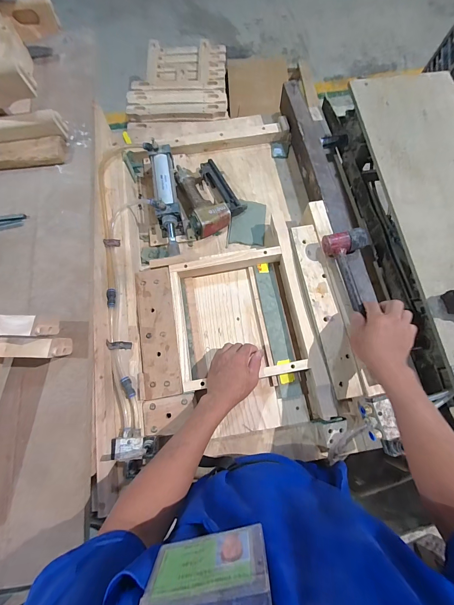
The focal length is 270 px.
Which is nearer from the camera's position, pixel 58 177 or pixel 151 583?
pixel 151 583

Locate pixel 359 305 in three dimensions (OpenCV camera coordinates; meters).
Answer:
(0.276, 0.006, 0.563)

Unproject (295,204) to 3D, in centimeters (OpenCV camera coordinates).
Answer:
(19.5, -27.7, 76.8)

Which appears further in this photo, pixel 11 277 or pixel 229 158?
pixel 229 158

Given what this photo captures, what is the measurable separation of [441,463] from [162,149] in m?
0.851

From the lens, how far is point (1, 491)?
42.5 cm

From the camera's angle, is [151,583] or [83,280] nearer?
[151,583]

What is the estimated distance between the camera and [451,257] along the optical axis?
0.582 meters

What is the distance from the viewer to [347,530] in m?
0.272

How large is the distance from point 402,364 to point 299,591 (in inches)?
14.43

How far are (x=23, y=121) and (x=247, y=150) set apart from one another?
55.6 cm

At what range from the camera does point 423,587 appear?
202 millimetres

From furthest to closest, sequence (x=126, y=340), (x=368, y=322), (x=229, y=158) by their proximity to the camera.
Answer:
(x=229, y=158) > (x=126, y=340) > (x=368, y=322)

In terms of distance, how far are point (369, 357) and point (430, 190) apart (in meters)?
0.438

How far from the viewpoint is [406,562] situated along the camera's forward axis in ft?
0.745

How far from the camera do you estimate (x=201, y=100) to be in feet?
4.472

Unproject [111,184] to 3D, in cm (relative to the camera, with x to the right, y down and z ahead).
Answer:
(-29.4, -30.1, 68.7)

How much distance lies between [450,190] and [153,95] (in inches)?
55.70

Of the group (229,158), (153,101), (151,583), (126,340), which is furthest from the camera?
(153,101)

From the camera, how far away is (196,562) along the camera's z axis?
23.6cm

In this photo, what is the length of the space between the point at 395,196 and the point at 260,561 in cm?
70.0

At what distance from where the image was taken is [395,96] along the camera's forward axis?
70.4 cm

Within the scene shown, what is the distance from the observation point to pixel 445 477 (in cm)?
34.0
